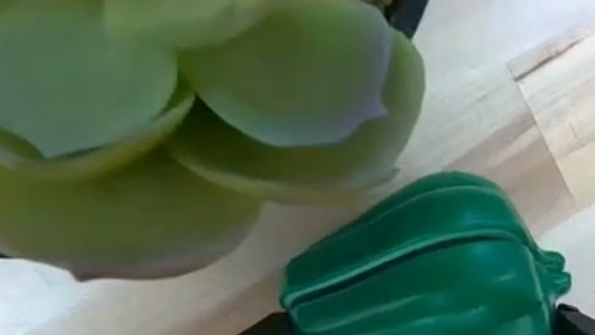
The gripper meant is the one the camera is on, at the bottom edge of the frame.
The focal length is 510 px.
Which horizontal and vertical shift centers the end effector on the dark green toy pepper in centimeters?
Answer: Right: 0.1 cm / up: 1.6 cm
